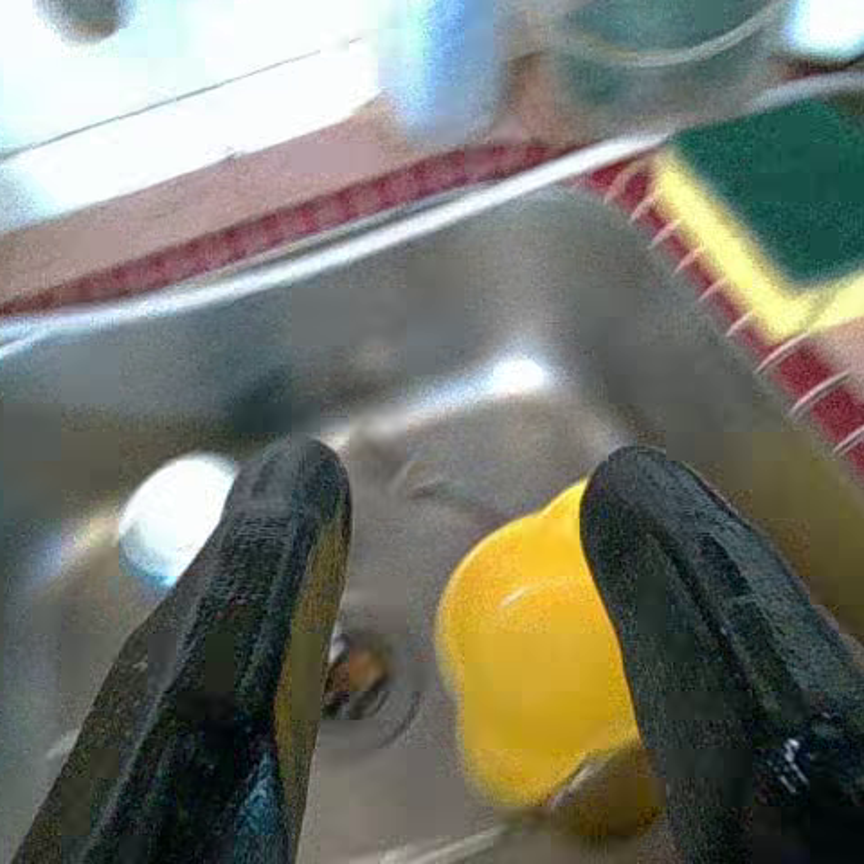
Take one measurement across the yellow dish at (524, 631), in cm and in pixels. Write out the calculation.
True span: about 10.9 cm
Edge pixels: (502, 529), (557, 784)
Span in the image = sqrt((557 - 502)^2 + (784 - 529)^2) = 261 px
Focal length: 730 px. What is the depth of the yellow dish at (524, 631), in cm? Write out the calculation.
Depth = focal length * true span / span in the image = 730 * 10.9 / 261 = 30.5 cm
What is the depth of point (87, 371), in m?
0.353
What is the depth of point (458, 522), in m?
0.404
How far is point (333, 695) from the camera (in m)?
0.367
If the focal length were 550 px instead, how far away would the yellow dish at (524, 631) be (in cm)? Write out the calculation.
Depth = focal length * true span / span in the image = 550 * 10.9 / 261 = 23.0 cm
